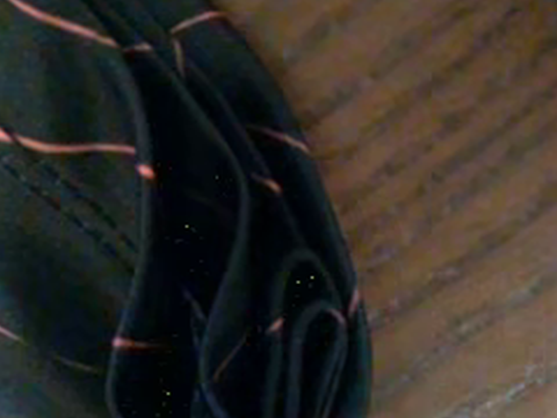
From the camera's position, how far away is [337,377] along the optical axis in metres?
0.09

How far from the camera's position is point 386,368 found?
94mm

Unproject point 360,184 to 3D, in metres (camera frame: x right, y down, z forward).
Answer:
(0.010, -0.003, 0.090)

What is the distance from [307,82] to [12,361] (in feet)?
0.17

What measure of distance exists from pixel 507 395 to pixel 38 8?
73mm

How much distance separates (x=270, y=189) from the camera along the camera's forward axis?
90mm

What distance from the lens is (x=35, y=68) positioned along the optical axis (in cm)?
9.2

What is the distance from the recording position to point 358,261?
3.61 inches

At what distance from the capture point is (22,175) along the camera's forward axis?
0.09 meters

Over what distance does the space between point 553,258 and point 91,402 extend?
0.06m

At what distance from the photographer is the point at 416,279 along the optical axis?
91 millimetres

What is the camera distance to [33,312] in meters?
0.10

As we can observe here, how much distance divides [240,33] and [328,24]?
1.0cm

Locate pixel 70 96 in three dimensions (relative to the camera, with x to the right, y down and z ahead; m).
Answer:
(-0.025, -0.014, 0.092)

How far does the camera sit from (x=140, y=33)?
89 millimetres

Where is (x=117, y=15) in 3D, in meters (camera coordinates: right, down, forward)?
(-0.019, -0.023, 0.089)

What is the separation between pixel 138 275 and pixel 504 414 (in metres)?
0.05

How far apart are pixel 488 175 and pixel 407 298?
18mm
